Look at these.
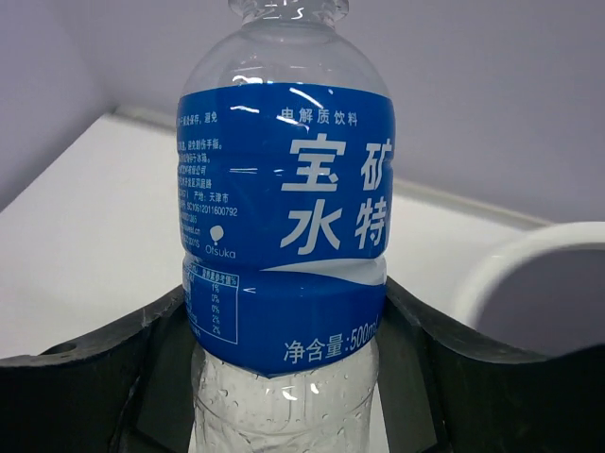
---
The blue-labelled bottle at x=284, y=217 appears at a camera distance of 0.09 metres.
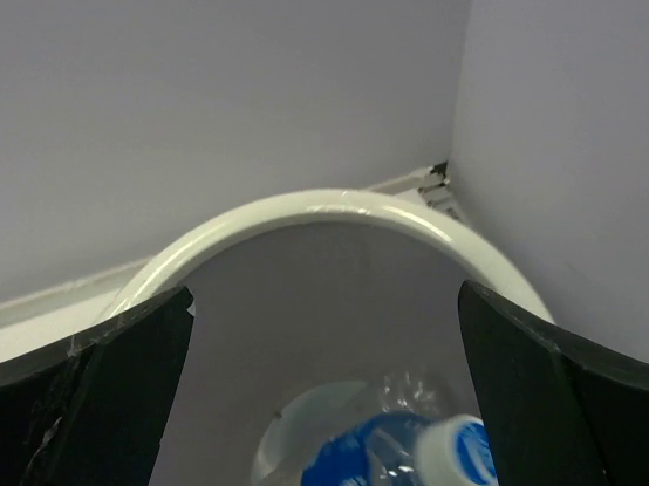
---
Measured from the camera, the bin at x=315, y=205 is 0.30 metres away.
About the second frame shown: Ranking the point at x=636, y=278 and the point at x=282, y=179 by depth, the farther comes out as the point at x=282, y=179.
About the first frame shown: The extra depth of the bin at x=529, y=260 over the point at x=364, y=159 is 0.16 metres.
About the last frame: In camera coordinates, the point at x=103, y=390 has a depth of 0.10 metres.
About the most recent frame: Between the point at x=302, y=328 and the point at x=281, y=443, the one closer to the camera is the point at x=302, y=328.
